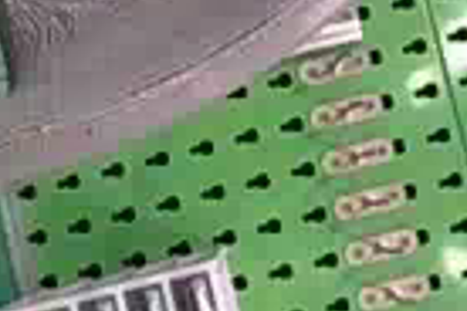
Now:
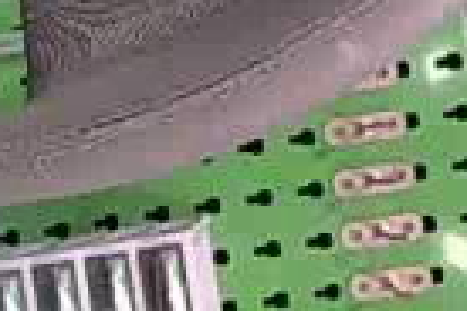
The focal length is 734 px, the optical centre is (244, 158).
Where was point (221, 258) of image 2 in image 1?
[240, 284]
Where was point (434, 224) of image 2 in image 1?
[427, 237]
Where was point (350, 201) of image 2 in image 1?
[350, 222]
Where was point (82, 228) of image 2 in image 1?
[113, 267]
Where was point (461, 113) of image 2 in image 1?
[442, 136]
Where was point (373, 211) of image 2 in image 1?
[372, 230]
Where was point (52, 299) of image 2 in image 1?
out of view
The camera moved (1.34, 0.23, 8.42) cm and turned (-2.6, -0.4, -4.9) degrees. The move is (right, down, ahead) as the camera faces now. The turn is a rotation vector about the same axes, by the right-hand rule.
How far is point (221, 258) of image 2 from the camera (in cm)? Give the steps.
Same point in image 1: (240, 284)
Lens distortion: small
Corrected for the turn = (240, 284) rotated by (2.6, 0.4, 4.9) degrees = (236, 249)
Shift in x = 236 - 221 = 15 px
Pixels from centre = 236 - 244 = -8 px
Depth = (focal length · move right - pixels from centre · move ahead) / shift = (734 · 1.34 - (-8) · 8.42) / 15 = (983.56 - (-67.36)) / 15 = 1050.92 / 15 = 70.1 cm
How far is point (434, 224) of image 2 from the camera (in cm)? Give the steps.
Same point in image 1: (427, 237)
Lens distortion: small
Corrected for the turn = (427, 237) rotated by (2.6, 0.4, 4.9) degrees = (426, 219)
Shift in x = 426 - 434 = -8 px, too small to triangulate
Depth ≈ 69.8 cm
